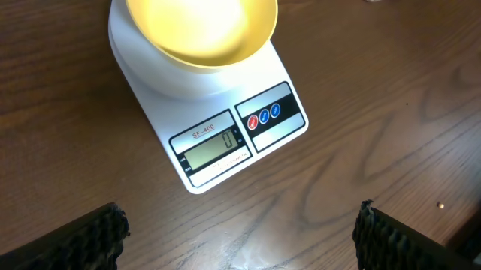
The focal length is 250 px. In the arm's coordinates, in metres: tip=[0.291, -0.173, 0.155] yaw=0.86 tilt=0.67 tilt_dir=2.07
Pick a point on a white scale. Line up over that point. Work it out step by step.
White scale: pixel (226, 115)
Spot straight below the gripper: (200, 193)
Gap right in the picture ≈ 0.022 m
Gap up in the picture ≈ 0.077 m
Picture right, in the arm's axes = (cos(yaw), sin(yaw)) = (cos(0.86), sin(0.86)) = (0.652, 0.758)
Picture up, in the arm's axes = (-sin(yaw), cos(yaw)) = (-0.758, 0.652)
Move = gap right × picture right + gap up × picture up = 0.022 × (0.652, 0.758) + 0.077 × (-0.758, 0.652) = (-0.044, 0.067) m
Goal = tip + move = (0.291, -0.173) + (-0.044, 0.067) = (0.247, -0.106) m
Distance to move = √((-0.044)² + 0.067²) = 0.080 m
Already lined up (within 0.02 m)? 0.080 ≥ 0.02, so no
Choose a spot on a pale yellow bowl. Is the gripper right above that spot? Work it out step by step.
Pale yellow bowl: pixel (209, 33)
Spot straight below the gripper: (200, 193)
Gap right in the picture ≈ -0.001 m
Gap up in the picture ≈ 0.148 m
Picture right, in the arm's axes = (cos(yaw), sin(yaw)) = (cos(0.86), sin(0.86)) = (0.652, 0.758)
Picture up, in the arm's axes = (-sin(yaw), cos(yaw)) = (-0.758, 0.652)
Move = gap right × picture right + gap up × picture up = -0.001 × (0.652, 0.758) + 0.148 × (-0.758, 0.652) = (-0.113, 0.096) m
Goal = tip + move = (0.291, -0.173) + (-0.113, 0.096) = (0.178, -0.077) m
Distance to move = √((-0.113)² + 0.096²) = 0.148 m
Lined up (within 0.02 m)? 0.148 ≥ 0.02, so no
